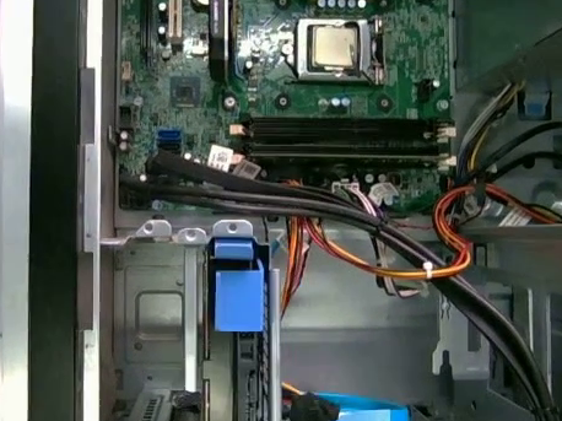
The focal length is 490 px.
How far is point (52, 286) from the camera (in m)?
0.19
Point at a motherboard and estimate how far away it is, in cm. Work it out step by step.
Location: (285, 44)
Opposite edges: (119, 66), (449, 66)
Apparent size = 449 - 119 = 330 px
True size ≈ 24.3 cm
Distance from the camera = focal length * true size / apparent size = 490 * 24.3 / 330 = 36.1 cm
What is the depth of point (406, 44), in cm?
35.8
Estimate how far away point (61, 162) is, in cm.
19.2
